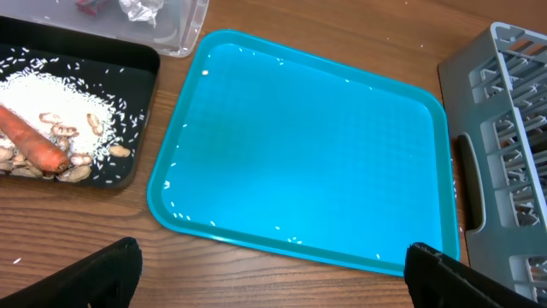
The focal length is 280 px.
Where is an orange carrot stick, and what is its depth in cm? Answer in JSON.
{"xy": [46, 156], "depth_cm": 28.0}
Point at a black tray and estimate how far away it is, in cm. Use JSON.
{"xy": [101, 54], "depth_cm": 35.6}
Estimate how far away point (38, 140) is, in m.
0.287
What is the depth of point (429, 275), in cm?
8.2
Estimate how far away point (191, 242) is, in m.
0.317
